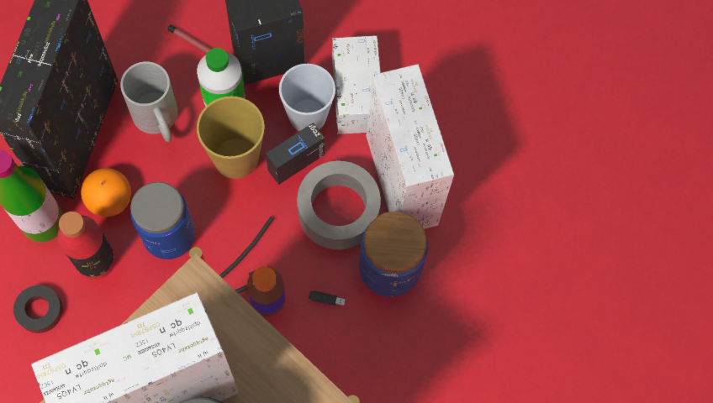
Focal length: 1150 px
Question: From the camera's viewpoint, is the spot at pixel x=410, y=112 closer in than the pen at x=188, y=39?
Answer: yes

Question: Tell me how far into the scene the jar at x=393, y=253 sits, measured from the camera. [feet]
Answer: 4.8 feet

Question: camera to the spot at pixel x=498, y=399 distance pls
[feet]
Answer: 5.0 feet

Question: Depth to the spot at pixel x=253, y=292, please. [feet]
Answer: 4.9 feet

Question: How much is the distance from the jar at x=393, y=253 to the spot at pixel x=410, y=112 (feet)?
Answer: 0.6 feet

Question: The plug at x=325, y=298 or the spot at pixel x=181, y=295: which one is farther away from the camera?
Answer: the plug at x=325, y=298

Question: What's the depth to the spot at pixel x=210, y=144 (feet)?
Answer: 5.2 feet

